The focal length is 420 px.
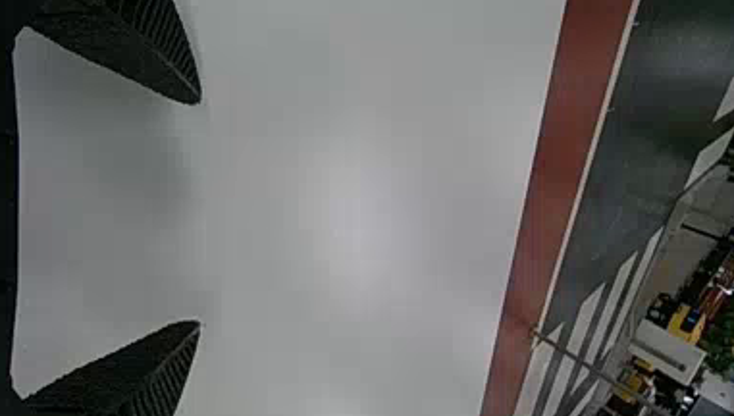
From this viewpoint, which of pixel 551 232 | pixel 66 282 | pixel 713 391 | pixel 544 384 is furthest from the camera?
pixel 713 391

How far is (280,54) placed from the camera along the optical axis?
20.5 cm

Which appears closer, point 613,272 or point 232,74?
point 232,74

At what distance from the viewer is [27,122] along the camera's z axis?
0.15 m

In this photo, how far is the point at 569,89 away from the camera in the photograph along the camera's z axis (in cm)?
219.7

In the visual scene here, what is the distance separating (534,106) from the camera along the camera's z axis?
389mm

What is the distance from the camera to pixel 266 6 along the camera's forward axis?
0.19 m

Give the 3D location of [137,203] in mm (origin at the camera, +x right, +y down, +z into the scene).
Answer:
(-103, -2, 186)

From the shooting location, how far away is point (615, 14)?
2241 mm

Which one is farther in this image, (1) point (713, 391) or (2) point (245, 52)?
(1) point (713, 391)

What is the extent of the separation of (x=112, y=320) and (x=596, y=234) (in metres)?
3.88

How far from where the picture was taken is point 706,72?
3.91m

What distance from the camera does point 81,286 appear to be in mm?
183

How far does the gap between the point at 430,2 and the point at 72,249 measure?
23.2cm

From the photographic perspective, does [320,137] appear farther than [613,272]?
No

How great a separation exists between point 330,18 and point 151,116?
0.10m

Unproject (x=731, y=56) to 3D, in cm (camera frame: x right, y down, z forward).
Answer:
(383.4, -159.3, 435.4)

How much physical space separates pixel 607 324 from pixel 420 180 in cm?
611.9

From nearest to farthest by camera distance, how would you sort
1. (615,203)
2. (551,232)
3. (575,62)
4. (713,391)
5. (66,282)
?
(66,282), (575,62), (551,232), (615,203), (713,391)

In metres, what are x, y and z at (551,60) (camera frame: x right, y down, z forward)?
(0.169, -0.135, 0.379)

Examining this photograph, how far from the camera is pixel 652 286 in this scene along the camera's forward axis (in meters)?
6.37

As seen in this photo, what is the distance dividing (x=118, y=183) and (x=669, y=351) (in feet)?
26.67

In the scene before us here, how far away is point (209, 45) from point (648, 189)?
16.049 ft
